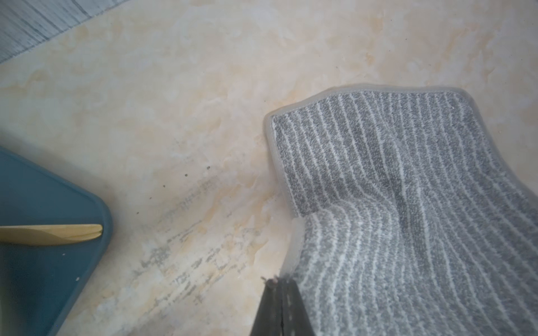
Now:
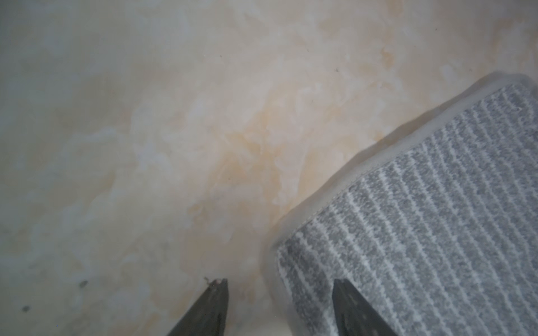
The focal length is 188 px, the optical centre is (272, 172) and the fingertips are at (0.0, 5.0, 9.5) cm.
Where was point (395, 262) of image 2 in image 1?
[335, 145]
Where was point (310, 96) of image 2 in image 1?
[320, 82]
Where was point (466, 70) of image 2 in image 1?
[426, 65]
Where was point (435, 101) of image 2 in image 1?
[400, 84]
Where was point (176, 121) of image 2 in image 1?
[248, 94]
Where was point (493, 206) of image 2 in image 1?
[404, 148]
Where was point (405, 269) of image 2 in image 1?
[340, 150]
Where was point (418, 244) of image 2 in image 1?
[353, 140]
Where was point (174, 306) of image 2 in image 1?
[247, 182]
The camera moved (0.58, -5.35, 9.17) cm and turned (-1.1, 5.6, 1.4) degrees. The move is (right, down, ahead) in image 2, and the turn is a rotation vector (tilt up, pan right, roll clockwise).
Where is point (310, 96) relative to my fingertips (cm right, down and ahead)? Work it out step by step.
Same point in image 1: (320, 82)
Lens distortion: small, but non-square pixels can throw off triangulation
Estimated depth ~ 12.2 cm
Right of the camera ~ 2.5 cm
Down from the camera ~ -4.6 cm
From the fingertips = (right, down, depth) - fingertips = (2.5, -4.6, 12.2) - (0.0, 5.0, 9.5) = (2.5, -9.6, 2.7) cm
Would the fingertips close on that exact spot? no
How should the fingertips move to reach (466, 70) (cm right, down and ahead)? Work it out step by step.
Same point in image 1: (426, 65)
Lens distortion: small
Corrected for the turn = (426, 65) rotated by (1.1, -5.6, -1.4) degrees = (396, 65)
Disparity in x = 396 - 466 = -70 px
Pixels from centre = 396 - 272 = 124 px
Depth = (focal length * move right - pixels from centre * move ahead) / disparity = (188 * 0.58 - 124 * 9.17) / (-70) = (109.04 - 1137.08) / (-70) = -1028.04 / (-70) = 14.7 cm
Right of the camera ~ 15.2 cm
Down from the camera ~ -7.5 cm
From the fingertips = (right, down, depth) - fingertips = (15.2, -7.5, 14.7) - (0.0, 5.0, 9.5) = (15.2, -12.5, 5.2) cm
Would the fingertips close on that exact spot? no
